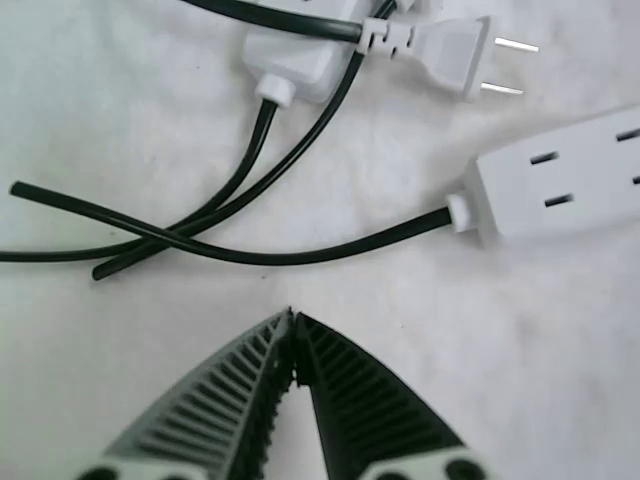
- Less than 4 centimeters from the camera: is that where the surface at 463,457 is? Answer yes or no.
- No.
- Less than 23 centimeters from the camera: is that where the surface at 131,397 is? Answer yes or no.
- Yes.
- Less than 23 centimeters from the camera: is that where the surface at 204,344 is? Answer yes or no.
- Yes.
